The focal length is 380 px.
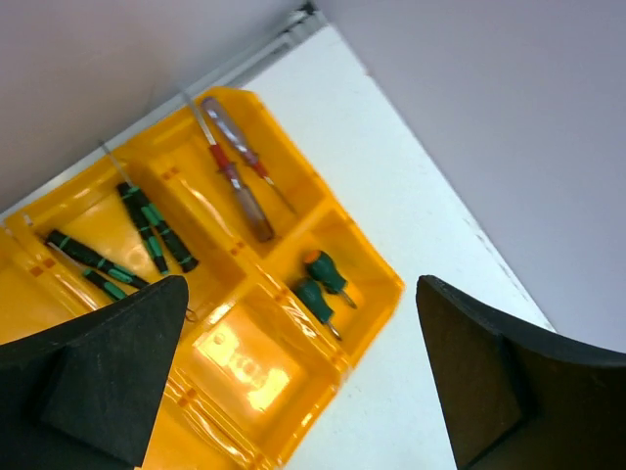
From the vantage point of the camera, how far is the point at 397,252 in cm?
55.0

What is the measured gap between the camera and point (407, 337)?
0.535 meters

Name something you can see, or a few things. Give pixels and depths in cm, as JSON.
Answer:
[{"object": "bright yellow plastic tray", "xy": [245, 377], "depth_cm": 41.4}]

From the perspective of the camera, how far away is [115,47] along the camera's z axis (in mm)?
271

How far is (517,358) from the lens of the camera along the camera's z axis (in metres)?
0.075

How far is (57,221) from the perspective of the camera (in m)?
0.330

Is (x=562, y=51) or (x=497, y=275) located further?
(x=497, y=275)

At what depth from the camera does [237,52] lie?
1.606 feet

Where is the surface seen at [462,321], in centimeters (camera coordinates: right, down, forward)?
(4.0, 2.2, 10.3)

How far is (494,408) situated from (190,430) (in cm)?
37.0

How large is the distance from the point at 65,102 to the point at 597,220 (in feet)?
2.046

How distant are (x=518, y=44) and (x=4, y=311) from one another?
0.580 meters

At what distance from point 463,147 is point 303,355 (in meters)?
0.382

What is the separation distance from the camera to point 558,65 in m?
0.419

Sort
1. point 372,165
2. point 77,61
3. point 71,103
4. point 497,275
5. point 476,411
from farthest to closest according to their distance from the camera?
point 497,275 > point 372,165 > point 71,103 > point 77,61 > point 476,411

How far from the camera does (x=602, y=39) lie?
1.252ft

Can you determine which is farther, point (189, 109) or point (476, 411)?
point (189, 109)

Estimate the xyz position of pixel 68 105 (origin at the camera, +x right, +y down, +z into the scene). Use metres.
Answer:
(-0.188, -0.103, 0.288)
